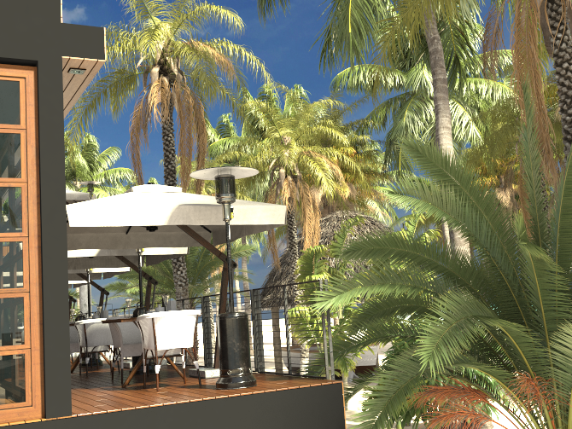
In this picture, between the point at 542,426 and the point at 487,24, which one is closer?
the point at 542,426

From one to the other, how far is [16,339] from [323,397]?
279 cm

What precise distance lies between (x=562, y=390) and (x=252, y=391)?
3.32m

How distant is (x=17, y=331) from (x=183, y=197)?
111 inches

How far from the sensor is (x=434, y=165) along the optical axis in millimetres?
8475

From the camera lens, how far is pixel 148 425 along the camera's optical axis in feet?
21.0

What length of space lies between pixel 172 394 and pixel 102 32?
3386 mm

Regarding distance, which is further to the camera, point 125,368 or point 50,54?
point 125,368

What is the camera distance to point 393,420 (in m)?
13.8

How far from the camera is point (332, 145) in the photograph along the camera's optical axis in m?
34.3

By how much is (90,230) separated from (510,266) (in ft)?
17.1

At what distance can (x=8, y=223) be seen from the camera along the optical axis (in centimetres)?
625

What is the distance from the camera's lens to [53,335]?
6180 millimetres

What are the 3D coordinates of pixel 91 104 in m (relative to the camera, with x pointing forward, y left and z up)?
(24.30, 6.15, 3.50)

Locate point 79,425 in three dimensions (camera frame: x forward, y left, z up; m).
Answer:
(6.18, 1.65, -1.69)

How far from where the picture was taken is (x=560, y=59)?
1021 cm

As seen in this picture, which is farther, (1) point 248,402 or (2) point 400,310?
(2) point 400,310

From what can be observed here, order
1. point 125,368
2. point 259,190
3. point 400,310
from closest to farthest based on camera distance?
point 400,310, point 125,368, point 259,190

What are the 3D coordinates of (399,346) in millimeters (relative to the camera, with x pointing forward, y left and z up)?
(14250, -2140, -2500)

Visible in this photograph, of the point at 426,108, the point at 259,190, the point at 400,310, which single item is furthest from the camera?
the point at 259,190

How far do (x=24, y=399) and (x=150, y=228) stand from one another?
3.17m

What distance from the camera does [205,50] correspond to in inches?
871

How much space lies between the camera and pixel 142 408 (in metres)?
6.42
